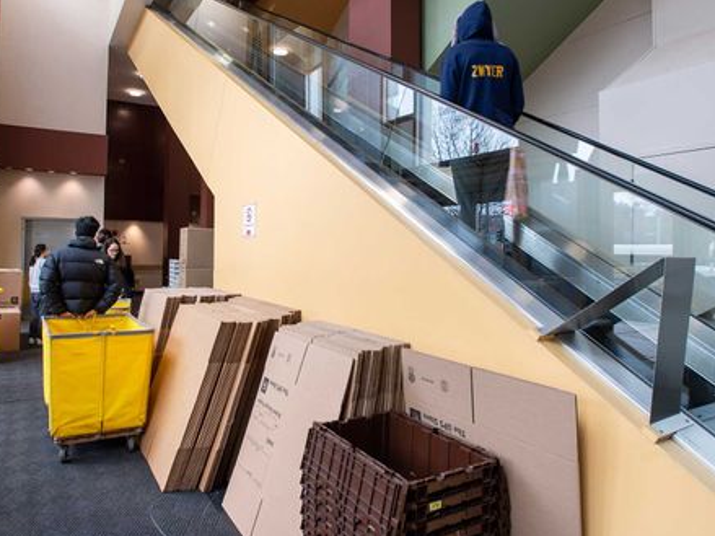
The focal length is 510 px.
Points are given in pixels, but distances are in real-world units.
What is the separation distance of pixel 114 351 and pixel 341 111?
7.93 feet

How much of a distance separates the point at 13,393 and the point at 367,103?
4.22 meters

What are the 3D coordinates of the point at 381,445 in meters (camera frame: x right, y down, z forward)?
(0.10, 0.76, 2.25)

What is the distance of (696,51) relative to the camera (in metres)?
4.37

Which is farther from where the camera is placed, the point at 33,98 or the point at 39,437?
the point at 33,98

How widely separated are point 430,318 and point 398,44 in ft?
14.4

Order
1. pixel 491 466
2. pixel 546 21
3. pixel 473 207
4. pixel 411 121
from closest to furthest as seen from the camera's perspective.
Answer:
1. pixel 491 466
2. pixel 473 207
3. pixel 411 121
4. pixel 546 21

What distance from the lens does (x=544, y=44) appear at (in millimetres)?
5789

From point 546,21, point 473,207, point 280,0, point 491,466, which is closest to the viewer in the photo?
point 491,466

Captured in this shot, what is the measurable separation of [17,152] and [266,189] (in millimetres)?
7909

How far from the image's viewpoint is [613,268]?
2.23 metres

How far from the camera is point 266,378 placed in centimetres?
282

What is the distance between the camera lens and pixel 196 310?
3.51 meters

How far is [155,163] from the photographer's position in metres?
15.8

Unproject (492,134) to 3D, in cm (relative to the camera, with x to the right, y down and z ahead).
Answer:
(67, -68, 258)

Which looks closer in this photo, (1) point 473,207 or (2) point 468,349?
(2) point 468,349

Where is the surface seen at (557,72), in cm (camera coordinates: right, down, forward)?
(227, -224, 587)

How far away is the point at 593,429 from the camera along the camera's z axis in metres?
1.72

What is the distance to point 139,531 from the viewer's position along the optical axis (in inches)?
97.6

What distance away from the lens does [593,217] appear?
2286mm

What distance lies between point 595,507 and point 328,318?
1.83 m

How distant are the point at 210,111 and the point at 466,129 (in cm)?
351

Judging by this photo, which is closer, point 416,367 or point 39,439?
point 416,367
